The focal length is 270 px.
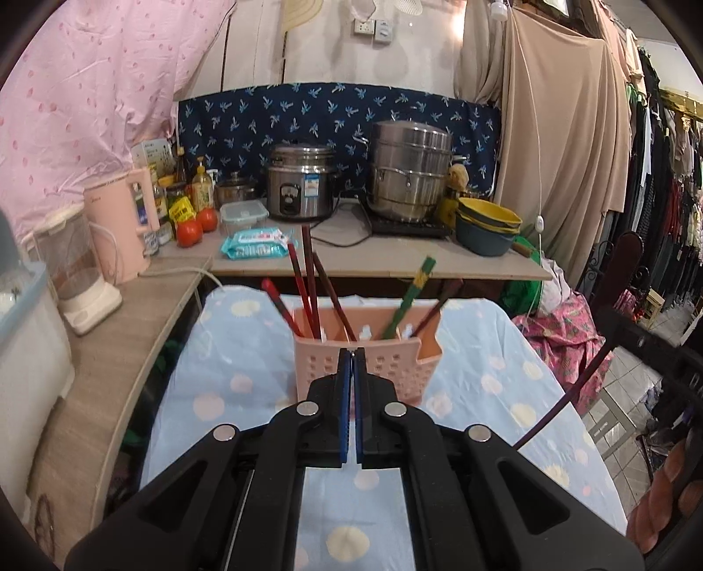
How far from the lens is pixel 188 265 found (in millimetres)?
555

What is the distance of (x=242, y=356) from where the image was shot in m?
0.406

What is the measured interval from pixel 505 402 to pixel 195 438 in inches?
18.52

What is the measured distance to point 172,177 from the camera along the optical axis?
823 mm

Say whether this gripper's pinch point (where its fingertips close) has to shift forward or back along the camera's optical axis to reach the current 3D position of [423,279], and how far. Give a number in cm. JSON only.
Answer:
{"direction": "forward", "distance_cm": 19.0}

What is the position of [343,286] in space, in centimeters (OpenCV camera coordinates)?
(-2.2, 0.3, 68.8)

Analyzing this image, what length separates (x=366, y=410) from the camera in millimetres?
82

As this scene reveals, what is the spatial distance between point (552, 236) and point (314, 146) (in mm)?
1241

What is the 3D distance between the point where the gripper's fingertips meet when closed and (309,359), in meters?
0.160

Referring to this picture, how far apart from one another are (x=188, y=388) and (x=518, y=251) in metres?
1.086

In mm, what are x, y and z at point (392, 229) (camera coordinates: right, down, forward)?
(126, -175, 839)

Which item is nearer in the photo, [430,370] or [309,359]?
[309,359]

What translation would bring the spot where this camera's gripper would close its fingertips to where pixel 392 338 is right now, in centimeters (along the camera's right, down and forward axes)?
(5.1, 3.3, 20.7)

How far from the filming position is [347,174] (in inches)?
43.87

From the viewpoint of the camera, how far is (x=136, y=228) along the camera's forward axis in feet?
1.533

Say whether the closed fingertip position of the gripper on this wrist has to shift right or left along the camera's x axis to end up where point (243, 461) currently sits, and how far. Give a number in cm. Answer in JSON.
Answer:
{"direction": "left", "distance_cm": 3.1}

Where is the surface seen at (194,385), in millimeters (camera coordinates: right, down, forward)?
(-239, 152, 339)

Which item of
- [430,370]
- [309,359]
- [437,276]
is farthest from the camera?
[437,276]

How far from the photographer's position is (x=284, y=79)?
906 mm

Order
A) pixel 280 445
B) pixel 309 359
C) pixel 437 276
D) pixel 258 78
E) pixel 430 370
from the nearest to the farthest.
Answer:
pixel 280 445, pixel 309 359, pixel 430 370, pixel 437 276, pixel 258 78

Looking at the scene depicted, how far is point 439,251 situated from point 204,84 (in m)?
1.242

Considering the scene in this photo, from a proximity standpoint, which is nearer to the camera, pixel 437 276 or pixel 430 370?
pixel 430 370

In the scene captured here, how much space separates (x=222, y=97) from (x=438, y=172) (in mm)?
914

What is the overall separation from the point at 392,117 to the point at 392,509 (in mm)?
1210

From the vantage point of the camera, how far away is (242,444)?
0.213 feet

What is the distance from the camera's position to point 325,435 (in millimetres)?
72

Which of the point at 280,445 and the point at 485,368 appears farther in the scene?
the point at 485,368
